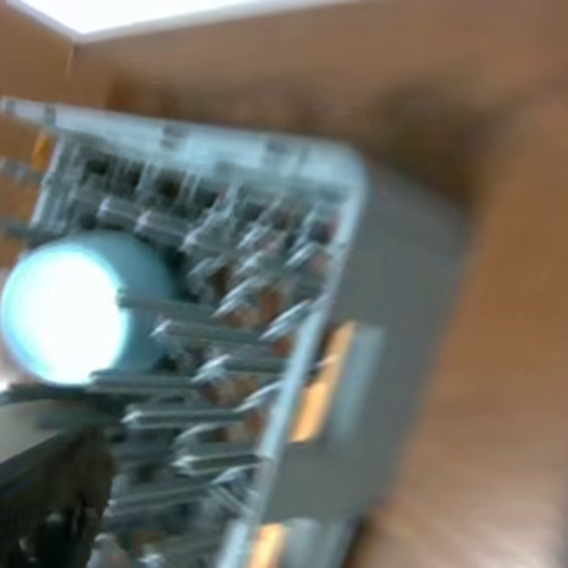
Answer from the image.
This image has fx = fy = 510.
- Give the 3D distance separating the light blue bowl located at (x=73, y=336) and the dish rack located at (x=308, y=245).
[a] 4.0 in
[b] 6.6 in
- [b]
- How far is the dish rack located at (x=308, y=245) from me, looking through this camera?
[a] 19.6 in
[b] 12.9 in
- [b]
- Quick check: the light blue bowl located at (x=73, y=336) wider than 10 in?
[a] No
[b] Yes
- [a]
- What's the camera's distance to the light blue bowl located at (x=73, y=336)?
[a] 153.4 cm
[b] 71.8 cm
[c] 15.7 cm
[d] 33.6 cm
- [d]
